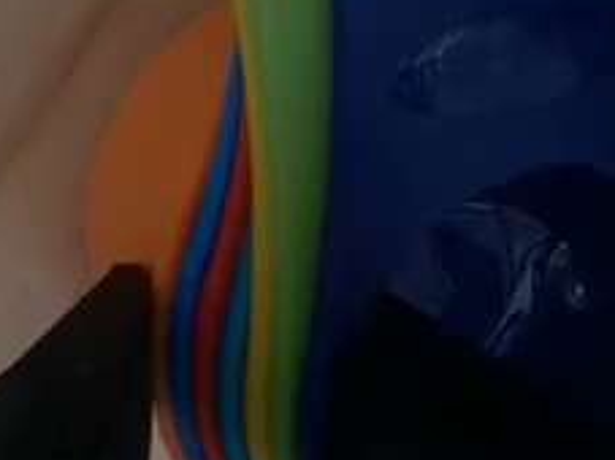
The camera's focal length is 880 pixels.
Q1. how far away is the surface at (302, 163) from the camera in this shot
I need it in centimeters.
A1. 8.3 cm

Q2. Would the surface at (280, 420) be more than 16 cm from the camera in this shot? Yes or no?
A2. No

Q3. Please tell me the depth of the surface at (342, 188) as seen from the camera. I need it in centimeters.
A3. 8.5 cm

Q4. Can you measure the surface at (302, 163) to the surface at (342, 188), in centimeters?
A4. 0.5 cm

